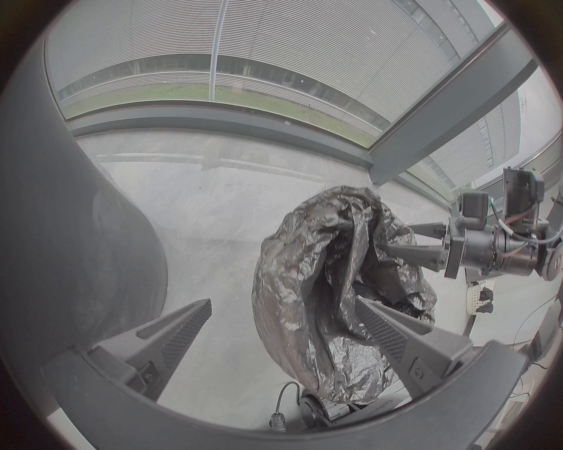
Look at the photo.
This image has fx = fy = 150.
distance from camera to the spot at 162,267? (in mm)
236 mm.
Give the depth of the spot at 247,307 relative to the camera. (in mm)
300 mm.
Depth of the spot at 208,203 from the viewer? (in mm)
340 mm.
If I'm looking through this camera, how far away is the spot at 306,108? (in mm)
437 mm.
